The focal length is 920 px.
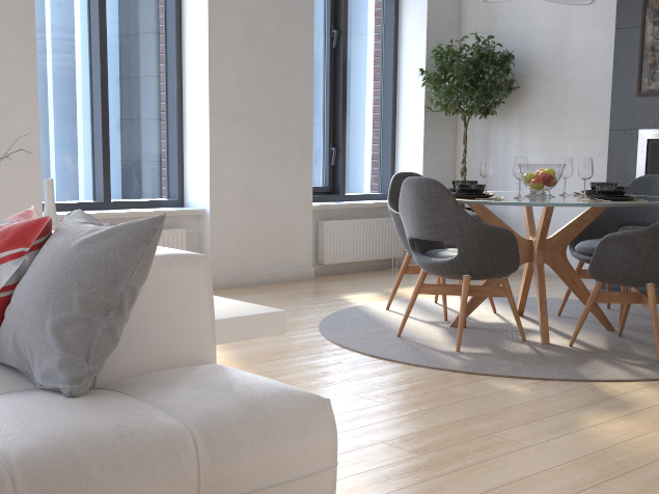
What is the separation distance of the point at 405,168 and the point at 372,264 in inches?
37.9

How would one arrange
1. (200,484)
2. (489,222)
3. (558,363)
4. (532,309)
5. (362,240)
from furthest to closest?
1. (362,240)
2. (532,309)
3. (489,222)
4. (558,363)
5. (200,484)

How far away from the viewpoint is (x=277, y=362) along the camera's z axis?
4437 mm

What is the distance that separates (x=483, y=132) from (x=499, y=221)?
10.4ft

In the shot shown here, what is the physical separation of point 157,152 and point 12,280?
183 inches

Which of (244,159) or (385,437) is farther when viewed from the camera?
(244,159)

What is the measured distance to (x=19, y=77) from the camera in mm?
5737

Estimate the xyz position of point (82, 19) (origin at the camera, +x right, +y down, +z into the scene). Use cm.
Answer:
(-172, -159, 649)

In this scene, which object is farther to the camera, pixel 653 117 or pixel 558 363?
pixel 653 117

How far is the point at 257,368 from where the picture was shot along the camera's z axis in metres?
4.30

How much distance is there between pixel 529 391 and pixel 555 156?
13.8 feet

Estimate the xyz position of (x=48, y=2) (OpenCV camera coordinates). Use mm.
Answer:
(-1911, -1655, 6318)

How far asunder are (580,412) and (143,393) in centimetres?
206

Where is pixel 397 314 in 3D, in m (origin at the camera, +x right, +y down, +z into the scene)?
(0.43, 0.43, 5.78)

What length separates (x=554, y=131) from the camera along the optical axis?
778 centimetres

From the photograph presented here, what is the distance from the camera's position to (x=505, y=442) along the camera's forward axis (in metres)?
3.23

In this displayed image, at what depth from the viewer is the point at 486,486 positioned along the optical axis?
279 cm

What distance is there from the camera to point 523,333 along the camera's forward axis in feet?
16.4

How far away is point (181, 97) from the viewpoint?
693 centimetres

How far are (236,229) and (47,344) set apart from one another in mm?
4795

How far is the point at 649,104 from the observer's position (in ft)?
22.3

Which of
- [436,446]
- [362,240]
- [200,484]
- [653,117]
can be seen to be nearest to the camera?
[200,484]

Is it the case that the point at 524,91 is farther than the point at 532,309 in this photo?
Yes
